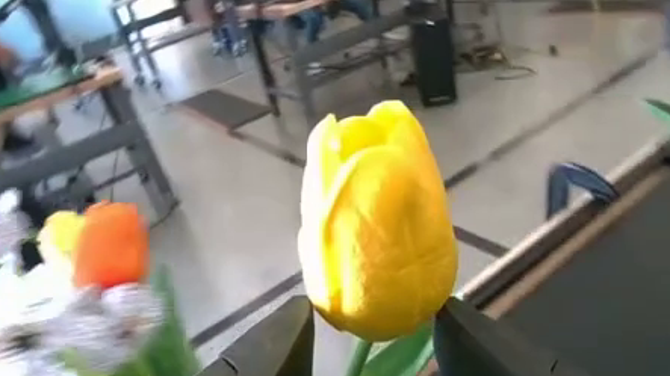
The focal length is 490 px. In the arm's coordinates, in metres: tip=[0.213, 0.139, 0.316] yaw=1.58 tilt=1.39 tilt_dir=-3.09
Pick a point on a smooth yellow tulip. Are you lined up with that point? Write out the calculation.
Smooth yellow tulip: pixel (375, 240)
Going straight down, the gripper lands at: (379, 322)
Offset right in the image ≈ 0.004 m
Offset up in the image ≈ -0.005 m, ignoring height (the point only appears above the landing spot because of the viewpoint)
Image right, in the arm's axes = (cos(yaw), sin(yaw)) = (cos(1.58), sin(1.58)) = (-0.009, 1.000)
Image up, in the arm's axes = (-sin(yaw), cos(yaw)) = (-1.000, -0.009)
Move = offset right × image right + offset up × image up = 0.004 × (-0.009, 1.000) + (-0.005) × (-1.000, -0.009) = (0.005, 0.004) m
Target = tip + move = (0.213, 0.139) + (0.005, 0.004) = (0.218, 0.143) m
Length of the move = √(0.005² + 0.004²) = 0.006 m
Lined up (within 0.02 m)? 0.006 < 0.02, so yes
